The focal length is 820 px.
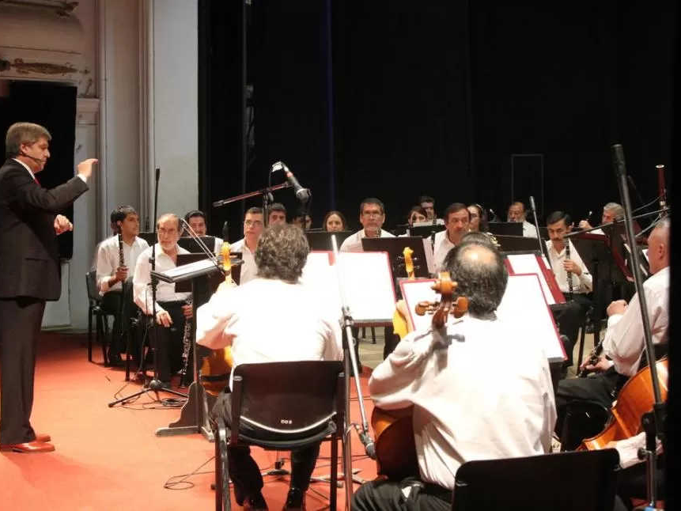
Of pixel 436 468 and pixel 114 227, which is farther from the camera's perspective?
pixel 114 227

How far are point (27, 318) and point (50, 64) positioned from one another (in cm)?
574

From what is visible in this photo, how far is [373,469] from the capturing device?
4.20m

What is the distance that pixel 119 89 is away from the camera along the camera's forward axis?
9.43m

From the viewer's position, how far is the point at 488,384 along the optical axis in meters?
2.17

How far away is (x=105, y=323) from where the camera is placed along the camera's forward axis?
7.50m

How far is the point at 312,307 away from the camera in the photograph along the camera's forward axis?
331cm

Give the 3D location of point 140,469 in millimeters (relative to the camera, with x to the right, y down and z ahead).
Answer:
(-1037, 1108, 4225)

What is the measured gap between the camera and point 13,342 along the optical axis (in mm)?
4389

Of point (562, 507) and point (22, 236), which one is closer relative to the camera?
point (562, 507)

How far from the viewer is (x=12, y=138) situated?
4.41 metres

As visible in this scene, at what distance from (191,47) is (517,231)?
13.9 feet

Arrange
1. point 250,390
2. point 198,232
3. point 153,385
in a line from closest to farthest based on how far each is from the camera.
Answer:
point 250,390
point 153,385
point 198,232

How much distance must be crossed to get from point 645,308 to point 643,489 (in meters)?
1.10

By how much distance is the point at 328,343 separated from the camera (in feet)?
11.1

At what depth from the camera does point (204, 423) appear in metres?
4.95

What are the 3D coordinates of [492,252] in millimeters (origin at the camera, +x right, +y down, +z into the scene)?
(451, -8, 2426)

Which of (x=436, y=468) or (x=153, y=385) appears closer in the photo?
(x=436, y=468)

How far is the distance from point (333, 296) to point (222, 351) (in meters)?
0.84

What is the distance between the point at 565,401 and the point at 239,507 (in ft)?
5.25

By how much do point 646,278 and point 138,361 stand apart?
4.38 m

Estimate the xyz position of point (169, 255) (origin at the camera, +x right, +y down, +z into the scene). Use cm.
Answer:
(-137, 0, 652)

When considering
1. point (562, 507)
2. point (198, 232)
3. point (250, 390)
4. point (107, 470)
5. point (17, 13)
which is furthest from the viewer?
point (17, 13)
